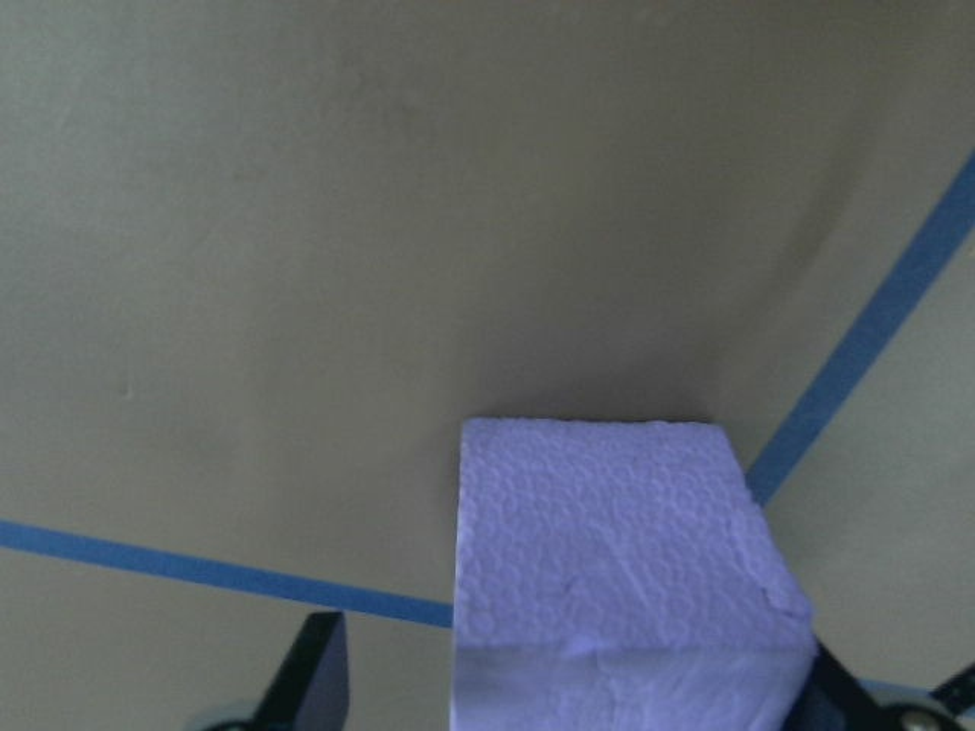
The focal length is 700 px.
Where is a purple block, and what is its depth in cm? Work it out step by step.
Location: (611, 593)
Opposite edges: (456, 574), (791, 574)
Size in pixels = 791 - 456 = 335 px
Actual size ≈ 5.9 cm
Depth = focal length * actual size / size in pixels = 700 * 5.9 / 335 = 12.3 cm
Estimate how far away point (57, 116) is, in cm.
12.1
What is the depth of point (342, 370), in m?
0.15
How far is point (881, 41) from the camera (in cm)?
11.7
